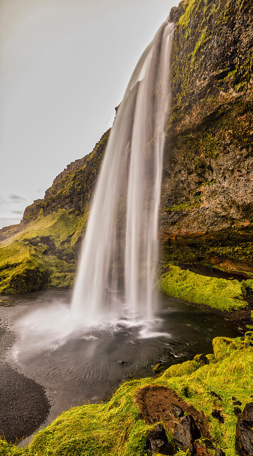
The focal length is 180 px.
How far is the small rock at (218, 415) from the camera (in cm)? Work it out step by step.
Edge pixels: (211, 411), (224, 420)
Actual span ≈ 33.6 cm
Apparent span = √((224 − 211)² + (420 − 411)²) = 16 px
Depth = focal length × actual span / apparent span = 180 × 33.6 / 16 = 378.0 cm
